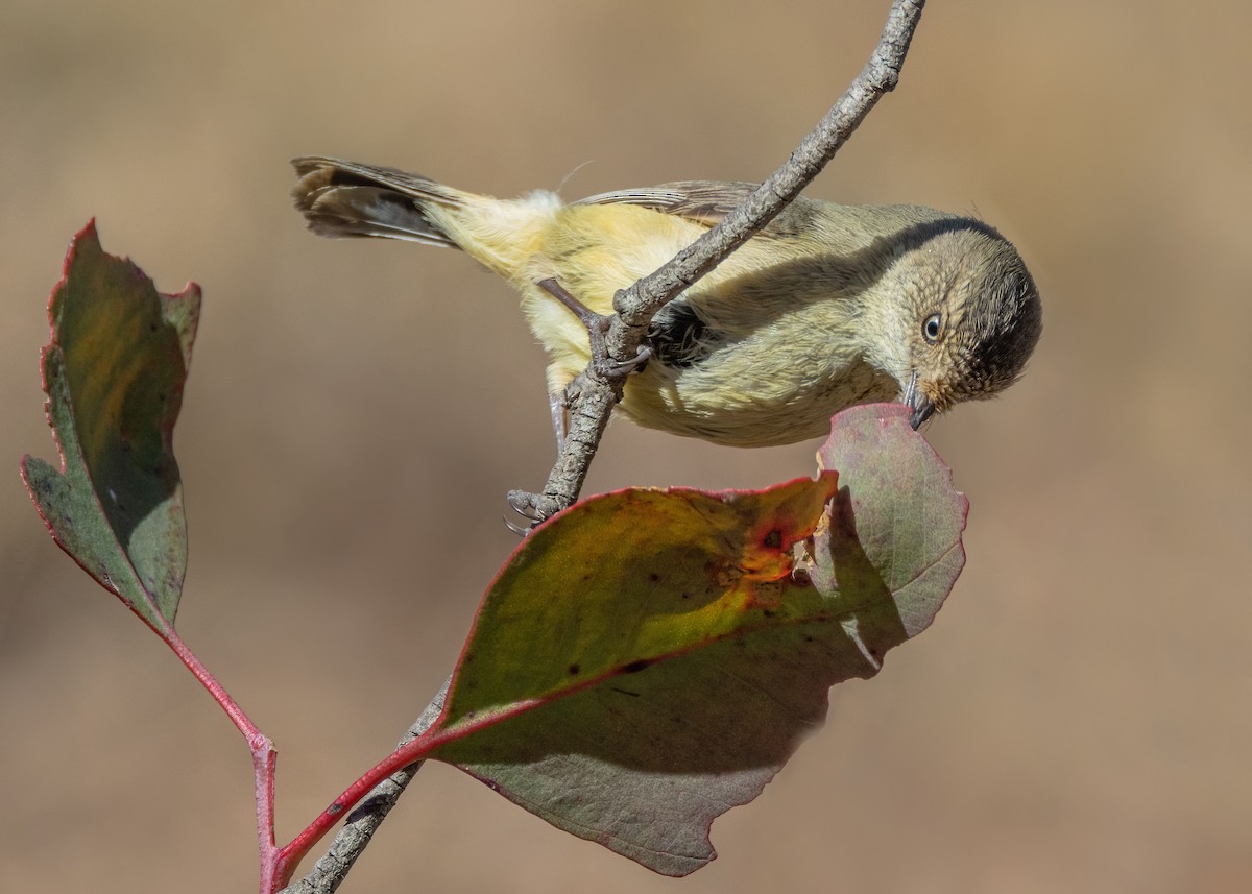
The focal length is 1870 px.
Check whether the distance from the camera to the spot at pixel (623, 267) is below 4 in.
no
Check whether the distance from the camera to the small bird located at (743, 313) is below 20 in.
yes
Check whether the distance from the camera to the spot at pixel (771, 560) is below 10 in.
yes
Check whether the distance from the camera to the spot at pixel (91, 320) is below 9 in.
yes
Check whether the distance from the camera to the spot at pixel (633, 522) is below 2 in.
no
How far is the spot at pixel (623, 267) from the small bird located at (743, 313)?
0.7 in
